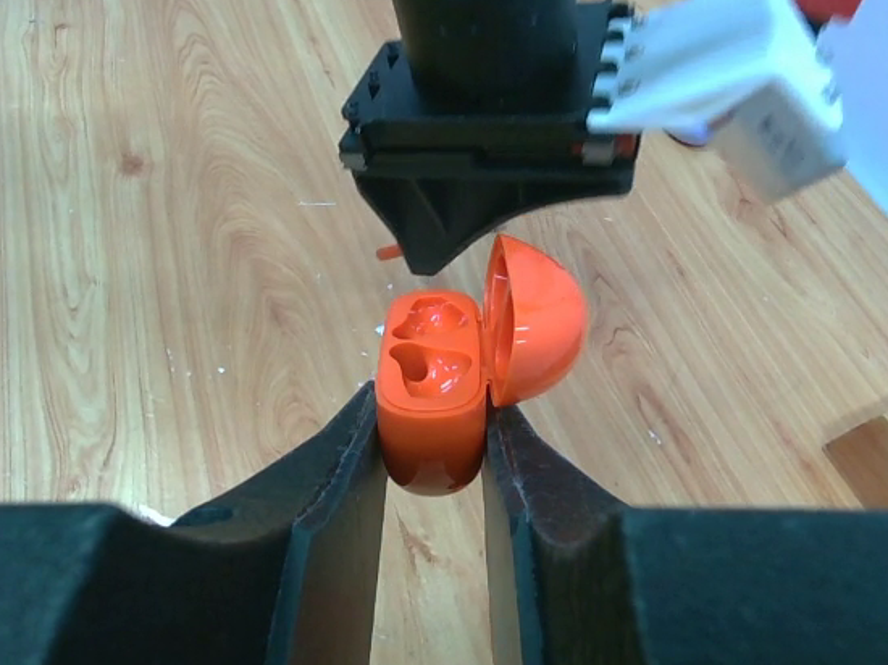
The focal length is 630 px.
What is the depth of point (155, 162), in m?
0.359
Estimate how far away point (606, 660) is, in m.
0.041
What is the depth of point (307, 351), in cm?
31.9
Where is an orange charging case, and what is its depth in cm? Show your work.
Pixel: (448, 352)
Opposite edges: (382, 447), (549, 258)
Span in pixels = √((549 - 382)² + (447 - 258)²) = 252 px
Actual span ≈ 4.8 cm
Depth = focal length × actual span / span in pixels = 630 × 4.8 / 252 = 12.0 cm
